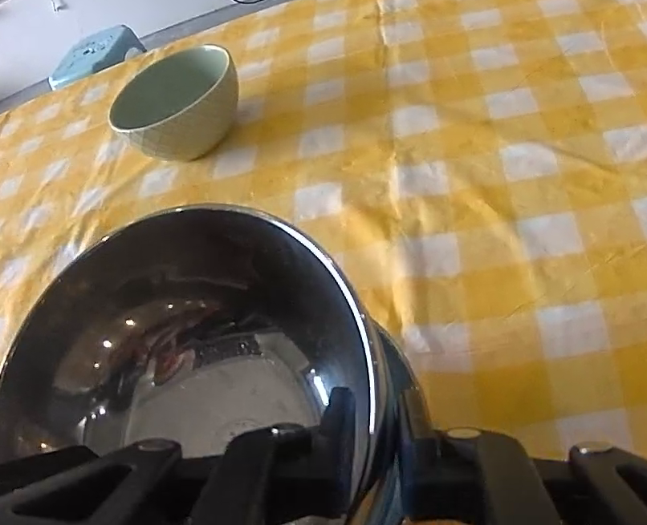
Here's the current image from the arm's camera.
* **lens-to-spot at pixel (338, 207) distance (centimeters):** 36.7
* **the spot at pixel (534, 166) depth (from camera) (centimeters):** 33.8
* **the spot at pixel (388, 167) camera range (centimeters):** 37.6
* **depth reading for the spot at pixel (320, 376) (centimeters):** 17.0
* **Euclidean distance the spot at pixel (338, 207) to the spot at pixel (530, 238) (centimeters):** 11.9
